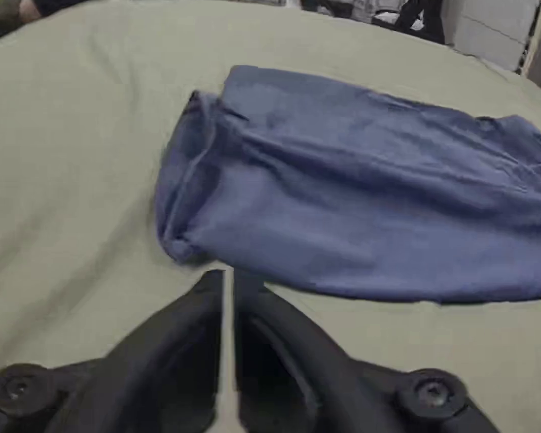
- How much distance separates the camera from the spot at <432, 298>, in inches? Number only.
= 7.1
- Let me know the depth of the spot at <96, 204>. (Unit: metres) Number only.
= 0.188
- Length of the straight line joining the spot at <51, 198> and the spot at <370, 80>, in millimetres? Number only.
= 470
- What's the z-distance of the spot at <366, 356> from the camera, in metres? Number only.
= 0.156
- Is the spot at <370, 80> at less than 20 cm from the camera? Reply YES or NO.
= NO
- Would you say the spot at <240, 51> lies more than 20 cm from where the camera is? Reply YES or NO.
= YES
